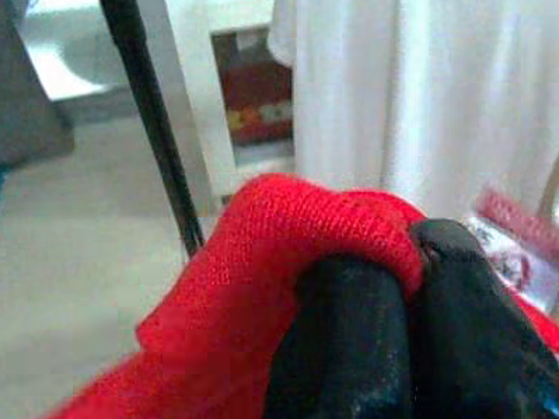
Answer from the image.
Camera-to-spot at pixel (202, 77) range? I need it in centimetres. Answer in JSON. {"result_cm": 104.6}
Can you tell if the spot at pixel (475, 255) is more than 20 cm away from the camera? Answer in JSON. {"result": false}
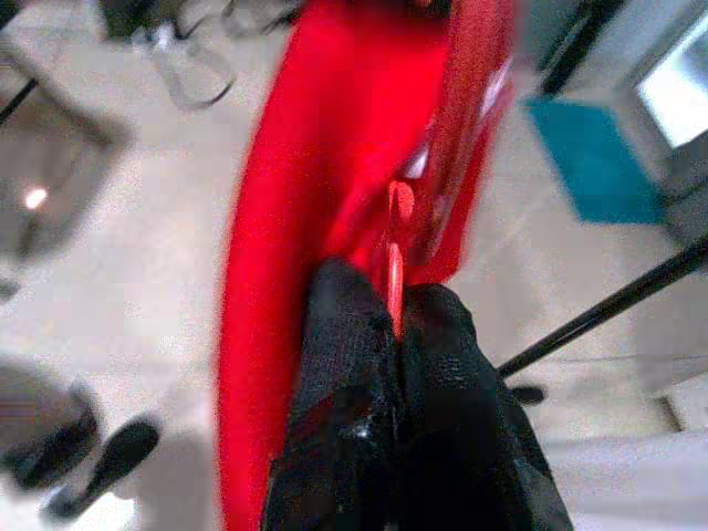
Camera-to-spot at pixel (597, 305) range? I need it in centimetres. Answer in JSON. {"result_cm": 54.5}
Can you tell if the spot at pixel (320, 289) is more than 10 cm away from the camera? Answer in JSON. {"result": false}
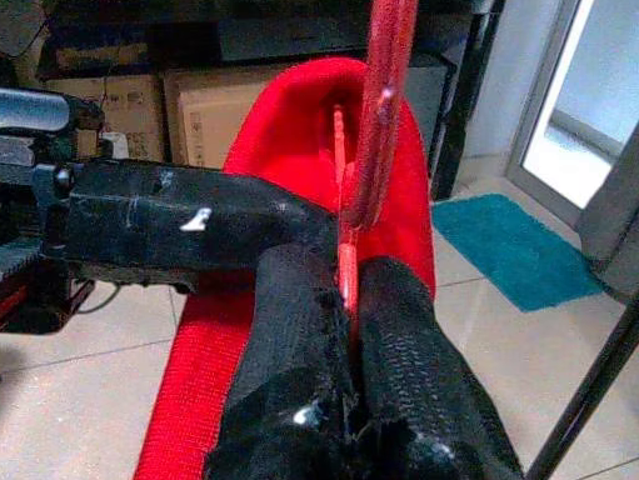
Camera-to-spot at pixel (488, 31) range? I need it in centimetres. Answer in JSON. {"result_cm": 117.7}
Can you tell if the spot at pixel (21, 156) is more than 8 cm away from the camera? Answer in JSON. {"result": true}
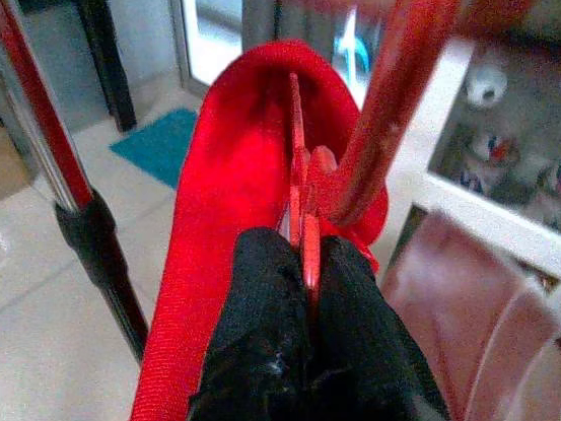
Camera-to-spot at pixel (302, 254) range? I need it in centimetres. Answer in JSON. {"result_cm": 8.3}
Can you tell if the spot at pixel (206, 136) is more than 8.7 cm away from the camera? Answer in JSON. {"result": true}
